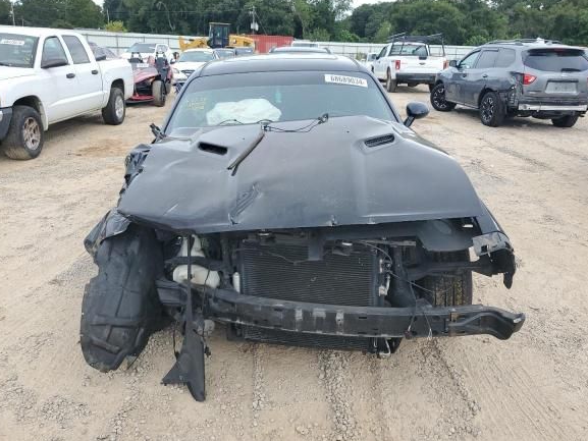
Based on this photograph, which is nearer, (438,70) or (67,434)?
(67,434)

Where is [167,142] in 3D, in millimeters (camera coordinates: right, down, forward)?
(-820, -509, 3384)

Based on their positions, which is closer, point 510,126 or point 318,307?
point 318,307

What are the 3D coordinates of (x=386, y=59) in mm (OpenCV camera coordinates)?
(3349, -5810, 18716)

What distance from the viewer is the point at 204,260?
9.25 ft

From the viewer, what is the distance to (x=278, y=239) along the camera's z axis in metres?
2.57

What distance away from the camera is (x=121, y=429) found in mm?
2570

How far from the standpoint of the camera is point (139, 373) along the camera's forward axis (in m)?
2.99

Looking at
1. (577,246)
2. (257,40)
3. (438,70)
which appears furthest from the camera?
(257,40)

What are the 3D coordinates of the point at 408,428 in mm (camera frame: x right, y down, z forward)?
(575, 1047, 2600)

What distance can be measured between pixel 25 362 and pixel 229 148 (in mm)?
1745

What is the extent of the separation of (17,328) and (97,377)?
87 centimetres

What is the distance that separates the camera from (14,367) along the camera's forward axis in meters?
3.04

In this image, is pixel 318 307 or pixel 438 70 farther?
pixel 438 70

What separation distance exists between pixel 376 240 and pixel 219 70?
7.90ft

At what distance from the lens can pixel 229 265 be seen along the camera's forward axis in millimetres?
2791

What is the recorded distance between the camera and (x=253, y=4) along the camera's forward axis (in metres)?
69.1

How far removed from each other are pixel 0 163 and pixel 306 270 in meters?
6.76

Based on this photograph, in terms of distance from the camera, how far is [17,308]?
12.1ft

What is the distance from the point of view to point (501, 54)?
11.4 m

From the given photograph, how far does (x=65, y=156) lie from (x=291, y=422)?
7.12 meters

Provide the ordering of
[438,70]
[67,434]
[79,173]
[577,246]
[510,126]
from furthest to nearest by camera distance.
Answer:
[438,70], [510,126], [79,173], [577,246], [67,434]

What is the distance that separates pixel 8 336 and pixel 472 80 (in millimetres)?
11442
